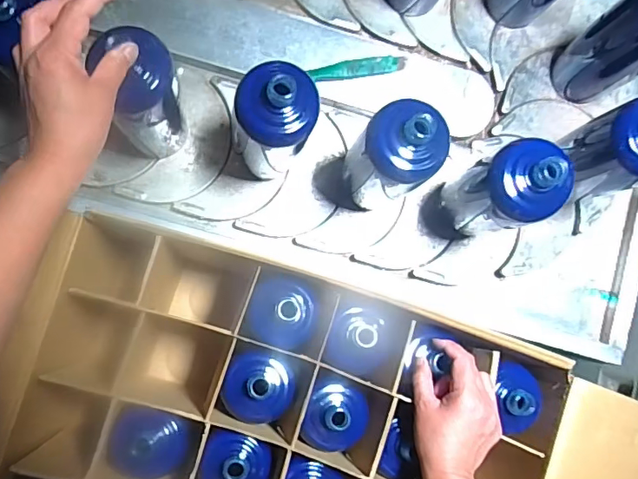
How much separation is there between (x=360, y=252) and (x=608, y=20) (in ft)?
1.24

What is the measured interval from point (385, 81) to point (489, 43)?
0.493ft

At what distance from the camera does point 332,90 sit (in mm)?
649

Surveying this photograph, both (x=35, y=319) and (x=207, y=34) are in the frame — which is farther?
(x=207, y=34)

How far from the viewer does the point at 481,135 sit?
674 mm

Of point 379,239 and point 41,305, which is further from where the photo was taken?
point 379,239

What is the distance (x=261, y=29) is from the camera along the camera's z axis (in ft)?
2.09

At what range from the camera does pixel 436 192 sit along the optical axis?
0.65 m

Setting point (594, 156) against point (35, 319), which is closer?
point (35, 319)

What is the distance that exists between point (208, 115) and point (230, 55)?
3.11 inches

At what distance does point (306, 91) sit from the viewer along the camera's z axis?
0.49 meters

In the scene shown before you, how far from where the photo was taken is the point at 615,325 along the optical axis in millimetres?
666

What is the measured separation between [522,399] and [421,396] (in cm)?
12.3

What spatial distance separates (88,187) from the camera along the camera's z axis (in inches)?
22.81

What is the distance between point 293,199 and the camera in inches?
24.63

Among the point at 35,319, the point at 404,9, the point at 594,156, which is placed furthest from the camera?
the point at 404,9

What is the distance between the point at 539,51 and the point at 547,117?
3.51 inches

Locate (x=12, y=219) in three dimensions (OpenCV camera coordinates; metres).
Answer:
(-0.216, -0.014, 0.328)

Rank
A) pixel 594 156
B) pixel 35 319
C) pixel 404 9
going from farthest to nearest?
pixel 404 9, pixel 594 156, pixel 35 319

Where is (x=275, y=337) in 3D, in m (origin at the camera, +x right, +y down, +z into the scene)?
(-0.051, 0.113, 0.556)

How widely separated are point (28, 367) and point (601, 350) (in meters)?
0.68

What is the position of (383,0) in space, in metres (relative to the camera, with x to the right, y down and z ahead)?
(0.078, -0.304, 0.678)

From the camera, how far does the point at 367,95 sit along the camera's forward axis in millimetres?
647
